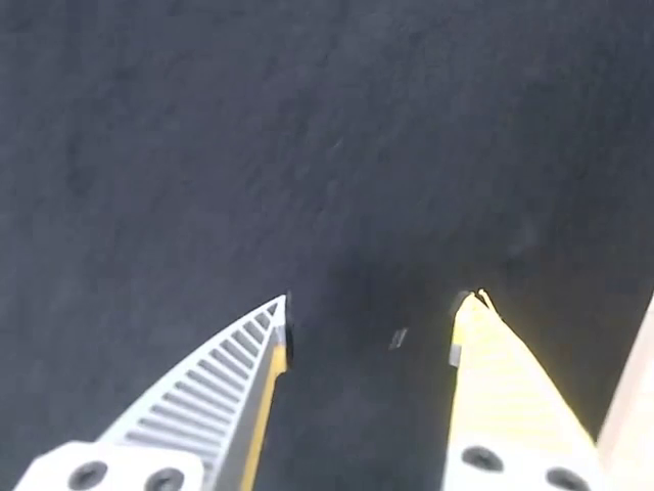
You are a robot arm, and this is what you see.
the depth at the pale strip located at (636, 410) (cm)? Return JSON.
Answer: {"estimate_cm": 16.4}
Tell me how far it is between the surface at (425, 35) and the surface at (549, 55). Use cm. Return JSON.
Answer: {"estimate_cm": 4.3}
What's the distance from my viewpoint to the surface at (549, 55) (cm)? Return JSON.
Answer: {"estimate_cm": 16.1}
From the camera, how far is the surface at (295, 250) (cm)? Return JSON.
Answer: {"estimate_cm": 16.4}
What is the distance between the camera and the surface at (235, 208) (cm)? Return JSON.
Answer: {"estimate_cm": 16.3}
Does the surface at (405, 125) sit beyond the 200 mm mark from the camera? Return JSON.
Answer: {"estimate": false}
